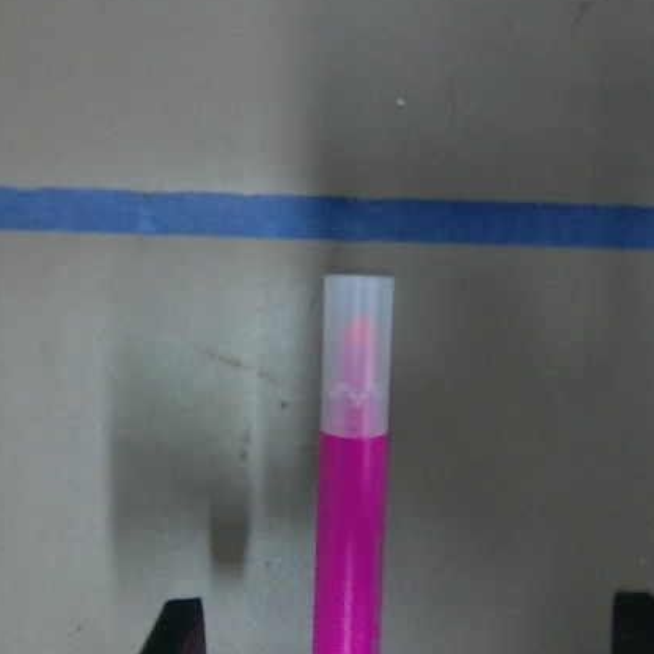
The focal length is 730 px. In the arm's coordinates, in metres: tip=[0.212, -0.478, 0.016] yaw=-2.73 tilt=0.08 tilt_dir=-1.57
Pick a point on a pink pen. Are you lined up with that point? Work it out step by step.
Pink pen: pixel (354, 557)
Spot straight below the gripper: (398, 590)
Gap right in the picture ~ -0.010 m
Gap up in the picture ~ 0.011 m
Picture right, in the arm's axes = (cos(yaw), sin(yaw)) = (cos(-2.73), sin(-2.73)) = (-0.916, -0.400)
Picture up, in the arm's axes = (-sin(yaw), cos(yaw)) = (0.400, -0.916)
Move = gap right * picture right + gap up * picture up = -0.010 * (-0.916, -0.400) + 0.011 * (0.400, -0.916) = (0.014, -0.006) m
New position = tip + move = (0.212, -0.478) + (0.014, -0.006) = (0.226, -0.484) m
Distance to move = sqrt(0.014**2 + (-0.006)**2) = 0.015 m
Lined up (within 0.02 m)? 0.015 < 0.02, so yes
